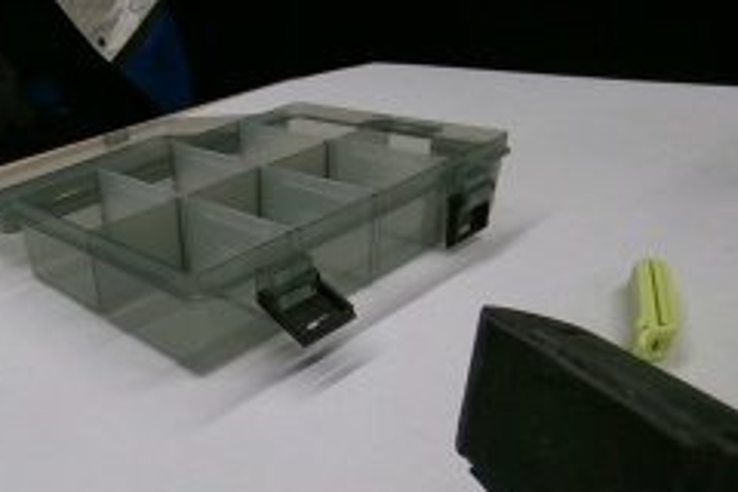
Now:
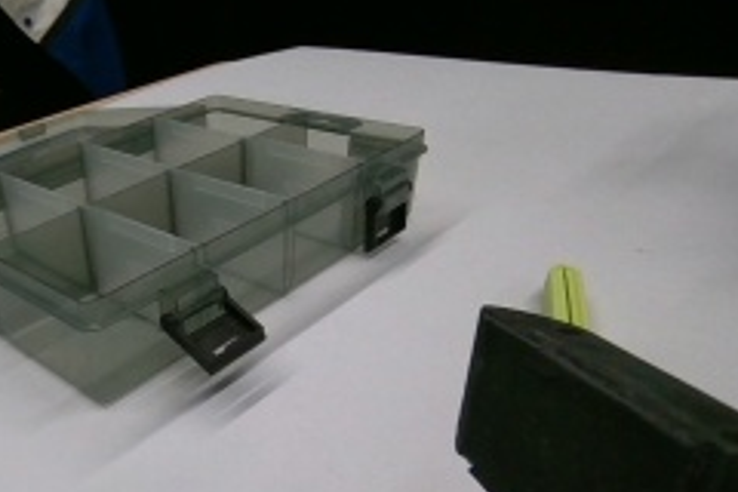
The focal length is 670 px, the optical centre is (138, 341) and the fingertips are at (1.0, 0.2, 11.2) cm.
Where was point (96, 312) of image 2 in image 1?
[201, 284]
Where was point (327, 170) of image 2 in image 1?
[412, 168]
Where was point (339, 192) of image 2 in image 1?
[424, 187]
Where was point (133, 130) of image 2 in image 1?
[215, 135]
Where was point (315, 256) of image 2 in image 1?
[398, 250]
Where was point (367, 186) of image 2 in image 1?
[451, 183]
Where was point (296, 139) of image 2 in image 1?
[379, 142]
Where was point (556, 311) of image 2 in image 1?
[643, 302]
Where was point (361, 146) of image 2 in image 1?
[442, 148]
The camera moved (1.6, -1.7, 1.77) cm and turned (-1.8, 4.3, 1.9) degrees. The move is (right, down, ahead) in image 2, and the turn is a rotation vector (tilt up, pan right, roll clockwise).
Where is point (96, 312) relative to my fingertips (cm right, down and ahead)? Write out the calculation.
Same point in image 1: (201, 284)
Lens distortion: small
Corrected for the turn = (201, 284) rotated by (1.8, -4.3, -1.9) degrees = (148, 262)
Parallax in x = 148 - 96 = 52 px
Pixels from centre = 148 - 138 = 10 px
Depth = (focal length × move right - pixels from centre × move ahead) / parallax = (670 × 1.6 - 10 × 1.77) / 52 = (1072 - 17.7) / 52 = 1054.3 / 52 = 20.3 cm
Right of the camera = (x - centre x) × depth / focal length = (96 - 138) × 20.3 / 670 = -1.3 cm
Down from the camera = (y - centre y) × depth / focal length = (312 - 341) × 20.3 / 670 = -0.9 cm
From the fingertips = (right, down, depth) - fingertips = (-1.3, -0.9, 20.3) - (1.0, 0.2, 11.2) = (-2.3, -1.1, 9.1) cm
Is that point where the fingertips would close? no
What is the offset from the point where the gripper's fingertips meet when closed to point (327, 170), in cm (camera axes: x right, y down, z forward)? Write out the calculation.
Same point in image 1: (412, 168)
Lens distortion: small
Corrected for the turn = (412, 168) rotated by (1.8, -4.3, -1.9) degrees = (351, 142)
Parallax in y = 142 - 170 = -28 px
Pixels from centre = 142 - 341 = -199 px
Depth = (focal length × move down - pixels from centre × move ahead) / parallax = (670 × (-1.7) - (-199) × 1.77) / (-28) = (-1139 - (-352.23)) / (-28) = -786.77 / (-28) = 28.1 cm
Right of the camera = (x - centre x) × depth / focal length = (327 - 138) × 28.1 / 670 = 7.9 cm
Down from the camera = (y - centre y) × depth / focal length = (170 - 341) × 28.1 / 670 = -7.2 cm
From the fingertips = (right, down, depth) - fingertips = (7.9, -7.2, 28.1) - (1.0, 0.2, 11.2) = (6.9, -7.4, 16.9) cm
Is that point where the fingertips would close? no
